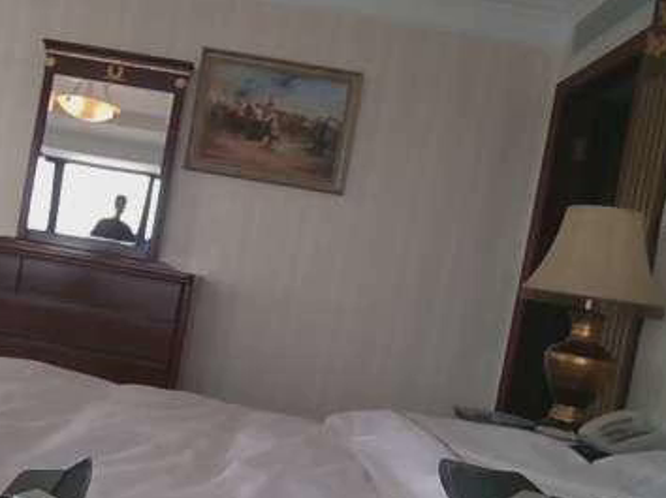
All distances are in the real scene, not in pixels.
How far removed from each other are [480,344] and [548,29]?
1607 mm

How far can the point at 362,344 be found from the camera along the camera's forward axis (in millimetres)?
3737

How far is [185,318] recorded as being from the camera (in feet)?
10.389

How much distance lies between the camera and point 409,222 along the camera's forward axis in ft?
12.426

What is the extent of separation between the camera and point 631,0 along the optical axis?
325.2 centimetres

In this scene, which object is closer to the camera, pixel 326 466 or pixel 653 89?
pixel 326 466

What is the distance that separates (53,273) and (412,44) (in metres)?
2.083

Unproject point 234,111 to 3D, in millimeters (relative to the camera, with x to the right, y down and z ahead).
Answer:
(-496, -679, 3690)

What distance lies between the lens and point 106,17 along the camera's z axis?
364.1cm

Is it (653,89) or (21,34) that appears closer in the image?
(653,89)

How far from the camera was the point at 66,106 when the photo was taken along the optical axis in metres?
3.558

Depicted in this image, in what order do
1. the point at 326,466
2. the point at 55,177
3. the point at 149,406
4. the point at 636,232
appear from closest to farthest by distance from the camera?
the point at 326,466
the point at 149,406
the point at 636,232
the point at 55,177

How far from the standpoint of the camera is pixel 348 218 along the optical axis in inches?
147.76

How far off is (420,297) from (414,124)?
86.4 cm

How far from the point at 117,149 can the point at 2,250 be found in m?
0.812

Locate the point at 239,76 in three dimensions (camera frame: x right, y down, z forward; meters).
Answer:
(-0.468, -0.856, 3.699)

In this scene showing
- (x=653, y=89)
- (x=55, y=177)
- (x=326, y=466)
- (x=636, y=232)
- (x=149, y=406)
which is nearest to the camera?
(x=326, y=466)

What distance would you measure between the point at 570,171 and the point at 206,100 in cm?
179.8

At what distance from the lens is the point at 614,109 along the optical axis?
365.5 centimetres

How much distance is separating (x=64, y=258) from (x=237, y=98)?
1.203 m

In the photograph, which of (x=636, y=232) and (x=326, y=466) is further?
(x=636, y=232)

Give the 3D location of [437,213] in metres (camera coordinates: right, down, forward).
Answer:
(0.510, -0.171, 3.806)

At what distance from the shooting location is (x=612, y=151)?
365.1 centimetres
